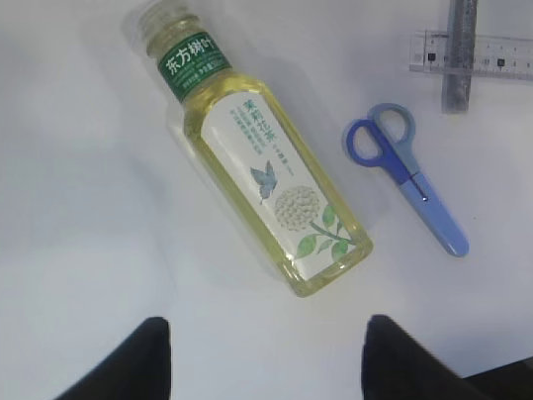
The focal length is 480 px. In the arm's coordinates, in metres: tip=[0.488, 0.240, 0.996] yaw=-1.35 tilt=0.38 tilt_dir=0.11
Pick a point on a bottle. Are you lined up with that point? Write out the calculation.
Bottle: at (238, 128)
Spot straight below the gripper: (248, 269)
Offset right in the picture: about -0.008 m
Offset up in the picture: about 0.088 m
Picture right, in the arm's axes = (cos(yaw), sin(yaw)) = (cos(-1.35), sin(-1.35)) = (0.219, -0.976)
Picture up, in the arm's axes = (-sin(yaw), cos(yaw)) = (0.976, 0.219)
Move = offset right * picture right + offset up * picture up = -0.008 * (0.219, -0.976) + 0.088 * (0.976, 0.219) = (0.084, 0.027) m
Goal = tip + move = (0.488, 0.240) + (0.084, 0.027) = (0.572, 0.267) m
Distance to move = sqrt(0.084^2 + 0.027^2) = 0.088 m
Lined up (within 0.02 m)? 0.088 >= 0.02, so no
